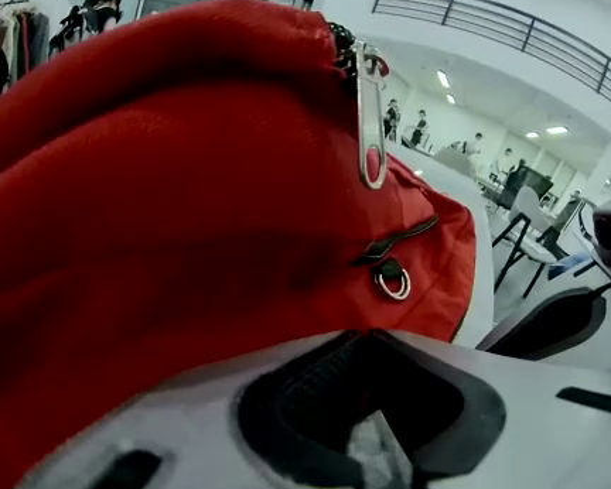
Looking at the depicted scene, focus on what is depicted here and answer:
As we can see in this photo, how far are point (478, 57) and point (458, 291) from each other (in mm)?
4363

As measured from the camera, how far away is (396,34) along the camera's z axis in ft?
8.55

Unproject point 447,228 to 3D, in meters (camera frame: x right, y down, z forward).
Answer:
(0.153, -0.016, 0.198)

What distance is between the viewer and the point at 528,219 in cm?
88.9

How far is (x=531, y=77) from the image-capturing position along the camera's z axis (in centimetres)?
152.3

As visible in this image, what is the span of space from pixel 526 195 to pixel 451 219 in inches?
64.54

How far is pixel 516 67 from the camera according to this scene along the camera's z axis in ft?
5.27

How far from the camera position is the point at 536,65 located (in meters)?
1.37

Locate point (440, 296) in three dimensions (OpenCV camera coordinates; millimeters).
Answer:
(100, 42, 139)

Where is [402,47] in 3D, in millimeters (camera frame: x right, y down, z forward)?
(1627, -3825, 2841)

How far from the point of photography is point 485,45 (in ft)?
5.83

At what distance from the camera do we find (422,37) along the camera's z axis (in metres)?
2.37

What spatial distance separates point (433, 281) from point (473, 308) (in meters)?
0.06

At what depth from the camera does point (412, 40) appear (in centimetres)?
249.1

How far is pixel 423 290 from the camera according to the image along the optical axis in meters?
0.14
